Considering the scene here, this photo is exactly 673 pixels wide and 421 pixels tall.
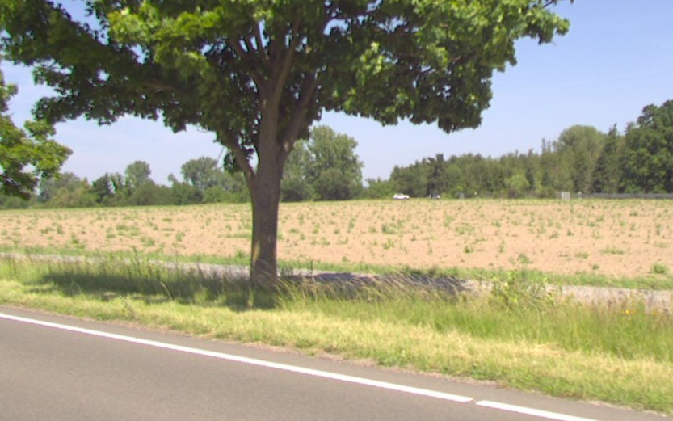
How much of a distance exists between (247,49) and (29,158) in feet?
43.7

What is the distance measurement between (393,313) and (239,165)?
14.9 ft

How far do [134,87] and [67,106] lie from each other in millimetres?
1393

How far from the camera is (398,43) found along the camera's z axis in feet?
41.8

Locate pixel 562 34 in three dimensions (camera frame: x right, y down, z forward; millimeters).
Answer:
(3539, -2674, 12336)

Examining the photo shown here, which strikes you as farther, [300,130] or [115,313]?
[300,130]

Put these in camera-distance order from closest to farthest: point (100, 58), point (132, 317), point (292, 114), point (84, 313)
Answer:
1. point (132, 317)
2. point (84, 313)
3. point (100, 58)
4. point (292, 114)

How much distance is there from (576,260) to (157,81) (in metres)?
15.7

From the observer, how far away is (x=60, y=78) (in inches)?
608

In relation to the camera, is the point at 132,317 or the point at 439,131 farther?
the point at 439,131

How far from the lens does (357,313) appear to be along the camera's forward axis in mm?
10715

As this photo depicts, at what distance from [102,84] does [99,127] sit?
92 cm

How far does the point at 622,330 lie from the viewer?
8.23m

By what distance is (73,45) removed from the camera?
13.0 m

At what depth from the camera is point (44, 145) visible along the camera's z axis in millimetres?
26972

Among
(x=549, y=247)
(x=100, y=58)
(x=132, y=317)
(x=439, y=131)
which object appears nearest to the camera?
(x=132, y=317)

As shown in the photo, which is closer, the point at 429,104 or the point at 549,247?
the point at 429,104

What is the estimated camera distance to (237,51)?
13.6 meters

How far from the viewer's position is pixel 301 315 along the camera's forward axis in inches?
427

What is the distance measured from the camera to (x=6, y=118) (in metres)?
26.1

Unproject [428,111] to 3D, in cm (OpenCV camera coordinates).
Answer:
(177, -182, 1528)

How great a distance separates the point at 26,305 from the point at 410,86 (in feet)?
23.1

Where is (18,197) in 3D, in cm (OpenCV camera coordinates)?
(-1045, -43, 2747)
